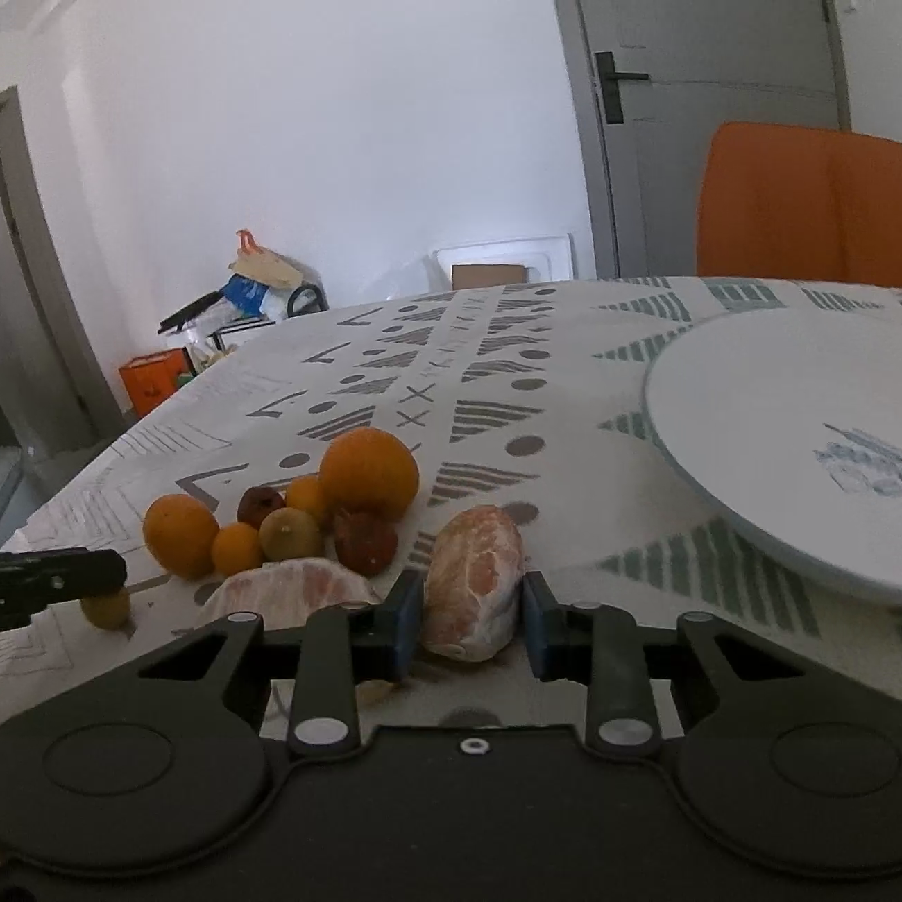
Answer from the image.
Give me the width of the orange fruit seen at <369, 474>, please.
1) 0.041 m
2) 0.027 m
1) 0.041 m
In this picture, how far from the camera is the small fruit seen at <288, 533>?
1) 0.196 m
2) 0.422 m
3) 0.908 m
1) 0.196 m
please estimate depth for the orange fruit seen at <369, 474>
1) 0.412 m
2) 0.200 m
2) 0.200 m
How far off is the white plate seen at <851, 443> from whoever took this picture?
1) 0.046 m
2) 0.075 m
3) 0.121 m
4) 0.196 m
4) 0.196 m
